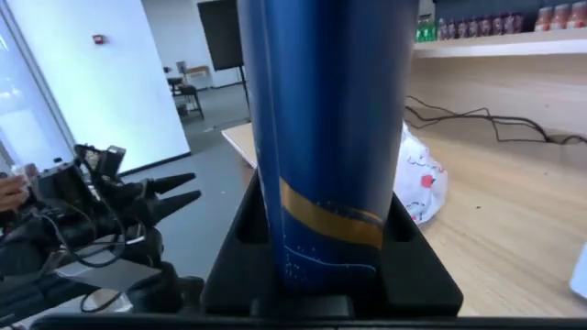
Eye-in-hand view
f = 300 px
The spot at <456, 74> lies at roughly 0.684 metres from the camera.
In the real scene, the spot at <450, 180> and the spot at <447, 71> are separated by 0.360 metres, point to point.
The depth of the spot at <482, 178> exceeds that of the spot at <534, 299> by 0.191 metres.
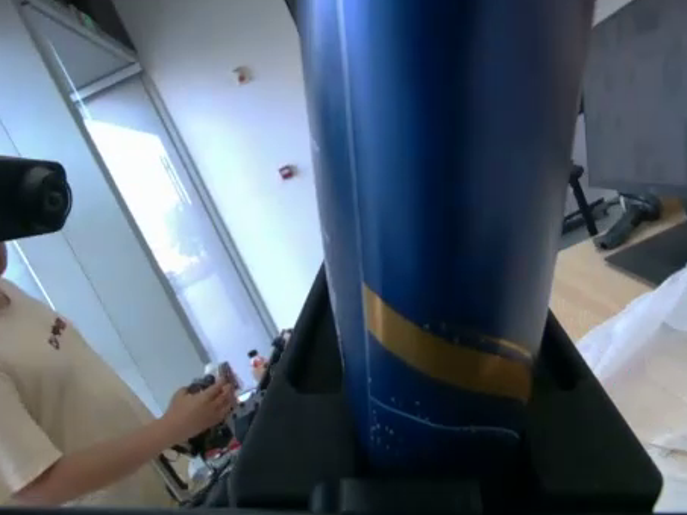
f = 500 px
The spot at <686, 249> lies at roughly 0.702 metres from the camera.
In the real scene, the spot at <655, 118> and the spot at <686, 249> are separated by 0.200 metres, point to point.
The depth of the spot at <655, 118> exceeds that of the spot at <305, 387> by 0.599 metres.
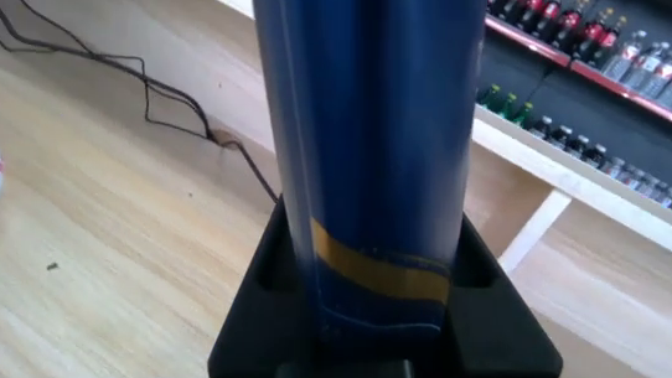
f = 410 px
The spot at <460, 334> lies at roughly 0.068 metres from the camera.
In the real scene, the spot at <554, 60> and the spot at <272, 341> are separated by 1.674 metres, point to point.
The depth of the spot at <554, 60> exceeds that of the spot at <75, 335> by 1.240 metres.
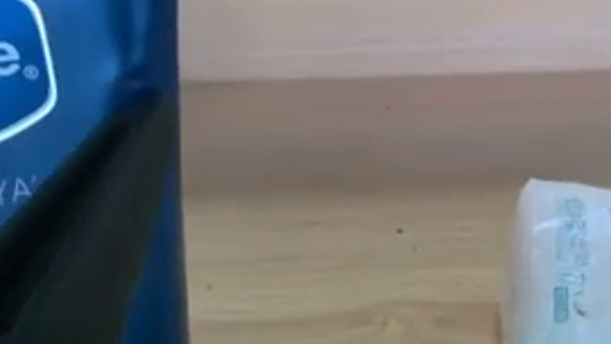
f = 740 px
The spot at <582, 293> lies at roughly 0.199 metres from the camera.
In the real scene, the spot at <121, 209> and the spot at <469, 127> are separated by 0.313 metres, point to point.
